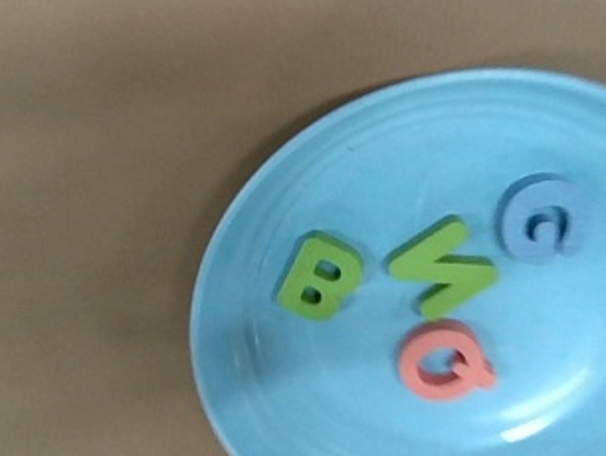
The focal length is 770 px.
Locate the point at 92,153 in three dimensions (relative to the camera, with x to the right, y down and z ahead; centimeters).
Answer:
(-7.2, -2.5, 26.6)

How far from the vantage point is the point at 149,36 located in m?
0.249

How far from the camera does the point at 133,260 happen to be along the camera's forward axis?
281 mm

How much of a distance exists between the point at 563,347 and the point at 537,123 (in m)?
0.090

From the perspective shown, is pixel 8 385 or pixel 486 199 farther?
pixel 8 385

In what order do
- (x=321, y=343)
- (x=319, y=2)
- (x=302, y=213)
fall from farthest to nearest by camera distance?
(x=321, y=343), (x=302, y=213), (x=319, y=2)

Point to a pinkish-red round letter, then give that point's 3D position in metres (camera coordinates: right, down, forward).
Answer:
(444, 359), at (0.054, 0.050, 0.287)

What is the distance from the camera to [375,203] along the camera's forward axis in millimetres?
264

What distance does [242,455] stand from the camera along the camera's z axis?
286 mm

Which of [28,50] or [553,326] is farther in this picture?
[553,326]

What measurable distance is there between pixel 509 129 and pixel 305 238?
0.255 feet

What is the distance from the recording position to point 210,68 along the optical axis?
9.95 inches

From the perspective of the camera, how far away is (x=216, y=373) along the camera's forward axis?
27.6cm

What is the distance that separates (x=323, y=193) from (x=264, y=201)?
0.072ft

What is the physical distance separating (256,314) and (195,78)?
8.6 centimetres

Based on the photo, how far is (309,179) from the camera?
25.7 centimetres

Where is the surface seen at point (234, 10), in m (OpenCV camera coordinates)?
(-0.021, -0.069, 0.245)

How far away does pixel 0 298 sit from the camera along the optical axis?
0.289 metres
